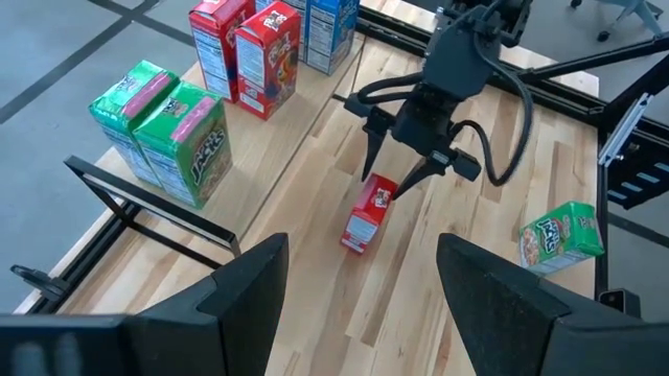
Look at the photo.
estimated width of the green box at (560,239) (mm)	83
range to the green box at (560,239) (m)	0.493
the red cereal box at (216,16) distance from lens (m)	0.359
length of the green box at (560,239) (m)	0.123
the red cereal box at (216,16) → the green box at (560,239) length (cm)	54.2
